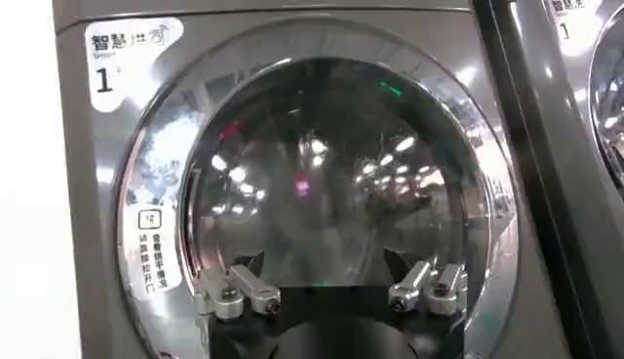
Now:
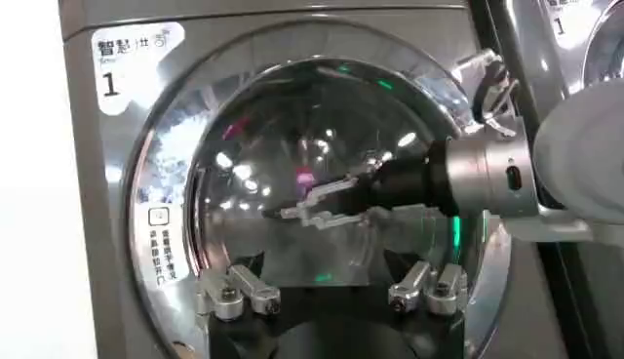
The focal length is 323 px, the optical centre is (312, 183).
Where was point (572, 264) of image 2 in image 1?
[578, 275]
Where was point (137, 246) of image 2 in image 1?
[126, 251]
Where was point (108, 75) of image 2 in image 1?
[102, 71]
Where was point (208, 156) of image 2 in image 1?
[203, 156]
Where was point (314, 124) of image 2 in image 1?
[313, 125]
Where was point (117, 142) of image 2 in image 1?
[108, 141]
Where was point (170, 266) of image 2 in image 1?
[160, 273]
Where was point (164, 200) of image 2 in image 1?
[156, 202]
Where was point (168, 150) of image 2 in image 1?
[160, 150]
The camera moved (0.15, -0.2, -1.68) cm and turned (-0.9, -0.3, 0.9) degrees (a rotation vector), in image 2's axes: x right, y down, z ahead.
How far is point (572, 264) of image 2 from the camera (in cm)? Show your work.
Match in image 1: (578, 275)
Lens distortion: small
With the camera's turn undone = (578, 275) rotated by (0.9, 0.3, -0.9) degrees = (581, 266)
Disparity in x = 581 − 572 = 9 px, too small to triangulate
Depth ≈ 52.6 cm
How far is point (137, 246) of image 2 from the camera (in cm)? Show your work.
Match in image 1: (126, 251)
Lens distortion: small
With the camera's turn undone = (126, 251) rotated by (0.9, 0.3, -0.9) degrees = (130, 248)
Disparity in x = 130 − 137 = -7 px, too small to triangulate
Depth ≈ 38.7 cm
